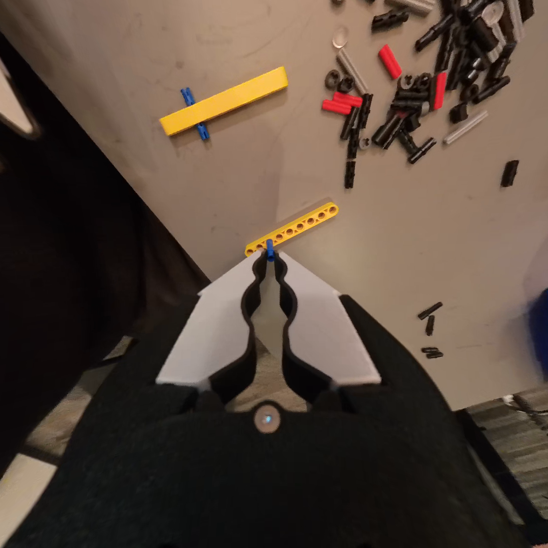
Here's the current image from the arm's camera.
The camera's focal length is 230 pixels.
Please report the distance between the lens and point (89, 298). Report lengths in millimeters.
214
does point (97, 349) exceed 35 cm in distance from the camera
nope
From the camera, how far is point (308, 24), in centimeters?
11.3
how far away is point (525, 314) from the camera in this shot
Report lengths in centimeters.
22.5
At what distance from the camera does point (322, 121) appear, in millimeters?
134
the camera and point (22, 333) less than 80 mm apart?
nope
